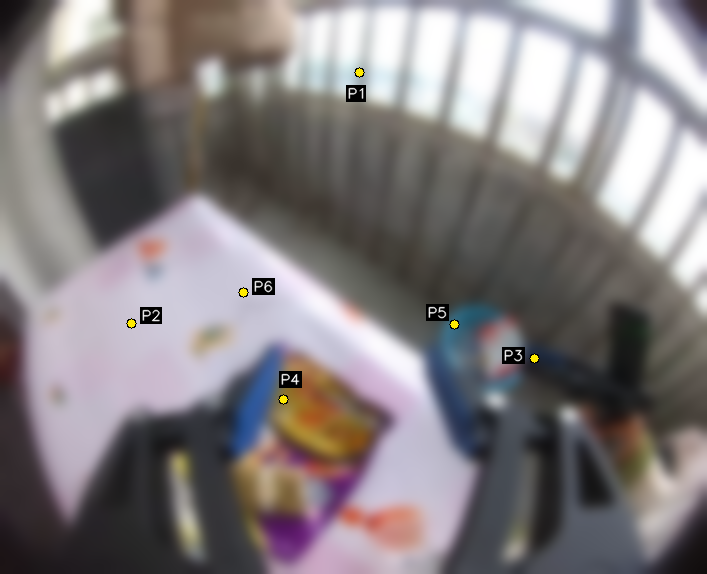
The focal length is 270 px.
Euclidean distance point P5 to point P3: 47 cm
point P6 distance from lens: 37 cm
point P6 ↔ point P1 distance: 78 cm
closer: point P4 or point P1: point P4
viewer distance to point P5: 70 cm
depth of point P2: 31 cm
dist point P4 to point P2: 28 cm
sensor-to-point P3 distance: 24 cm
